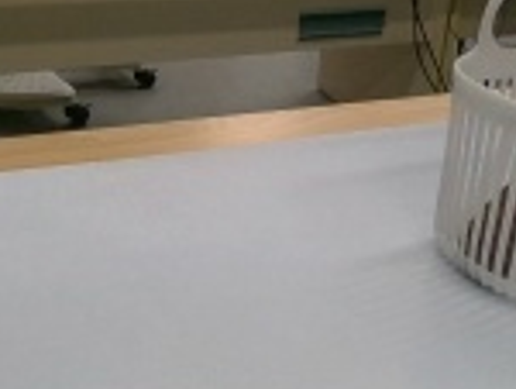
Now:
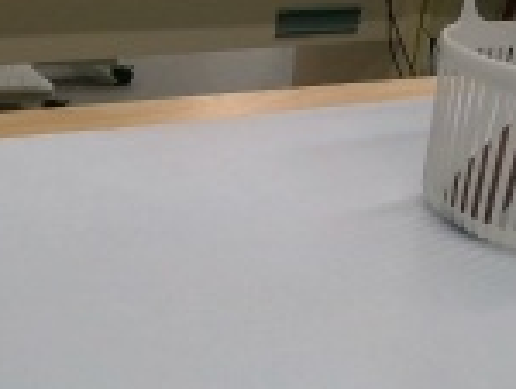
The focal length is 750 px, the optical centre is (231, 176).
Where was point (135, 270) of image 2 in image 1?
[113, 332]
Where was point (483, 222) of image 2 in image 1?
[500, 275]
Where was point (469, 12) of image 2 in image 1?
[485, 39]
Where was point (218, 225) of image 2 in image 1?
[208, 276]
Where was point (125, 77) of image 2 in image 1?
[148, 81]
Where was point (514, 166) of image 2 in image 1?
out of view
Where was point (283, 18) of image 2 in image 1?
[306, 22]
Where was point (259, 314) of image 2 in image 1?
[245, 388]
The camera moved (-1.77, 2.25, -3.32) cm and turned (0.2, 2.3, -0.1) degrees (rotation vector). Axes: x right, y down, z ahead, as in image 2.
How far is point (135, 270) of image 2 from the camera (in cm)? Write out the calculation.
Same point in image 1: (113, 332)
Lens distortion: small
Corrected for the turn = (113, 332) rotated by (-0.2, -2.3, 0.1) degrees = (82, 336)
Disparity in y = 336 − 270 = 66 px
Pixels from centre = 336 − 176 = 160 px
Depth = (focal length × move down − pixels from centre × move ahead) / disparity = (750 × 2.25 − 160 × (-3.32)) / 66 = (1687.5 − (-531.2)) / 66 = 2218.7 / 66 = 33.6 cm
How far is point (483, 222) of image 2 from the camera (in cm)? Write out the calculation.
Same point in image 1: (500, 275)
Lens distortion: small
Corrected for the turn = (500, 275) rotated by (-0.2, -2.3, 0.1) degrees = (466, 277)
Disparity in y = 277 − 222 = 55 px
Pixels from centre = 277 − 176 = 101 px
Depth = (focal length × move down − pixels from centre × move ahead) / disparity = (750 × 2.25 − 101 × (-3.32)) / 55 = (1687.5 − (-335.32)) / 55 = 2022.82 / 55 = 36.8 cm
